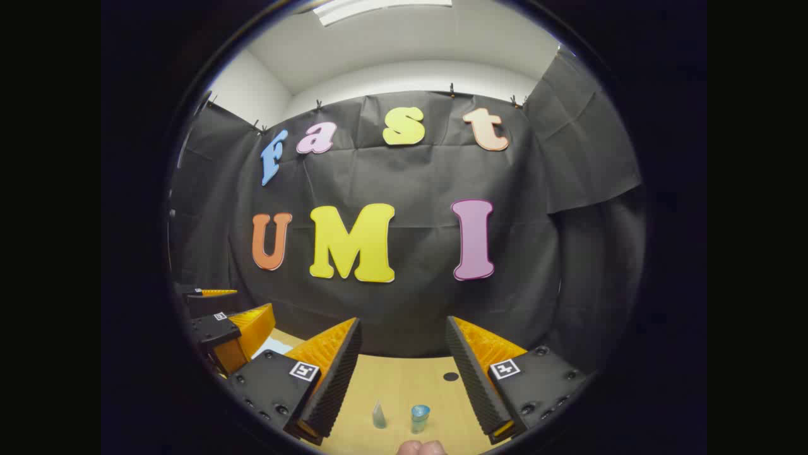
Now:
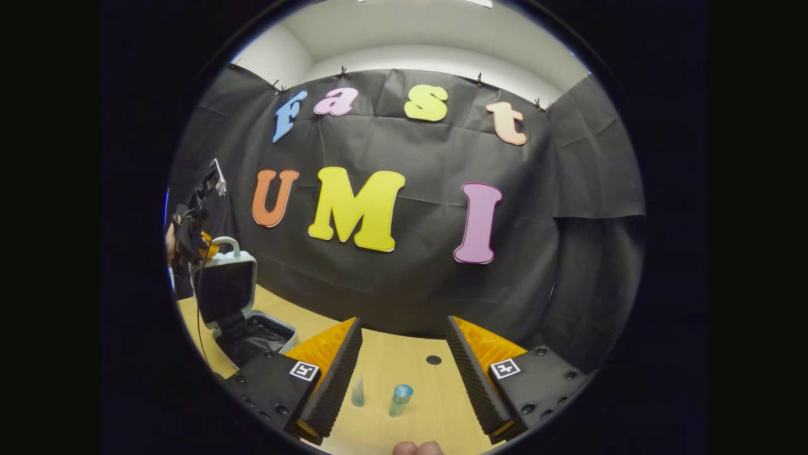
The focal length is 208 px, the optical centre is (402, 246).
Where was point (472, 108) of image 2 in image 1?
[449, 122]
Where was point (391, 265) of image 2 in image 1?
[394, 293]
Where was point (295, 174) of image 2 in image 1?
[289, 217]
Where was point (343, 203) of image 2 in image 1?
[339, 241]
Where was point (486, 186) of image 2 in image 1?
[475, 201]
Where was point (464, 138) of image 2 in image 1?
[446, 155]
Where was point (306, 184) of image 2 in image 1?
[300, 225]
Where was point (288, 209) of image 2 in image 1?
[287, 251]
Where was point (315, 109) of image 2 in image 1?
[298, 148]
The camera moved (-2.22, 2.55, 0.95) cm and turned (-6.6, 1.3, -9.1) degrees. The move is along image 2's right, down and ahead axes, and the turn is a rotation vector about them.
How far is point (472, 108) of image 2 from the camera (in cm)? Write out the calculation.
In image 1: (449, 122)
Lens distortion: too large to triangulate
Depth by eye ≈ 63.8 cm
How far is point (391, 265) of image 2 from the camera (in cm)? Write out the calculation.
In image 1: (394, 293)
Lens distortion: small
Corrected for the turn = (394, 293) rotated by (6.6, -1.3, 9.1) degrees = (384, 266)
Disparity in x = 384 − 391 = -7 px, too small to triangulate
Depth by eye ≈ 70.9 cm
